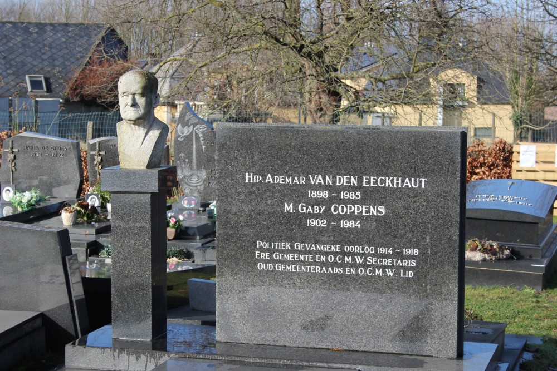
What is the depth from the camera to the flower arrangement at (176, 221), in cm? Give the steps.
Opposite edges: (166, 219), (183, 219)
Physical size parallel to the image plane ≈ 23.7 cm
Size in the image = 183 − 166 = 17 px
Focal length ≈ 650 px
Distance from the camera = focal length × physical size ÷ size in the image = 650 × 23.7 ÷ 17 = 906.2 cm
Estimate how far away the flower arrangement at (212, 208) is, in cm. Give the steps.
Opposite edges: (214, 200), (214, 218)
Physical size parallel to the image plane ≈ 29.2 cm
Size in the image = 218 − 200 = 18 px
Distance from the camera = focal length × physical size ÷ size in the image = 650 × 29.2 ÷ 18 = 1054.4 cm
